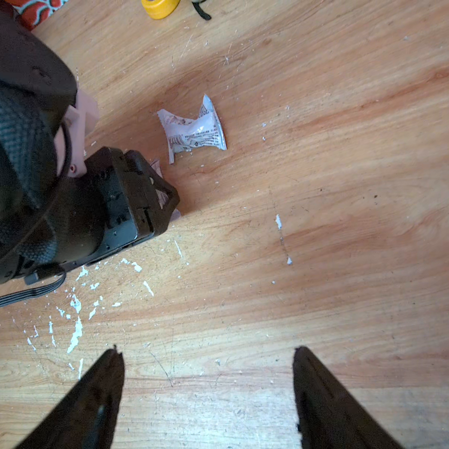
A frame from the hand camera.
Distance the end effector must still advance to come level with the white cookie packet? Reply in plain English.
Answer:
To be level with the white cookie packet, the gripper must still advance 20.0 centimeters.
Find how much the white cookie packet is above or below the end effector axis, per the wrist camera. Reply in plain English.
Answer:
Measured in the wrist cam image, the white cookie packet's vertical distance from the end effector's aim line is 4.7 centimeters up.
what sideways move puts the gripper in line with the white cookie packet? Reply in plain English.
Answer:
Laterally, the white cookie packet lies away from the gripper tips by 1.9 centimeters to the left.
